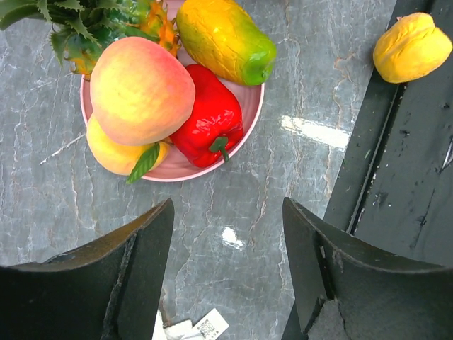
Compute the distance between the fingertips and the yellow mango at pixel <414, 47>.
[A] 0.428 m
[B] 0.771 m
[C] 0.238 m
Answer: C
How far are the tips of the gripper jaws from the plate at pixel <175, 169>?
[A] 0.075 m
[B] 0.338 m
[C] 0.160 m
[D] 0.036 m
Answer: C
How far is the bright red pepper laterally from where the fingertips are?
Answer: 0.013 m left
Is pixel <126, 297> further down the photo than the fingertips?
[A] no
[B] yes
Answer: B
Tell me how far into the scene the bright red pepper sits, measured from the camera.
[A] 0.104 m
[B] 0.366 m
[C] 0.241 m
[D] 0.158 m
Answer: C
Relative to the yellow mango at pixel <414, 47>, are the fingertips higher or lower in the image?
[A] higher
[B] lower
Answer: B
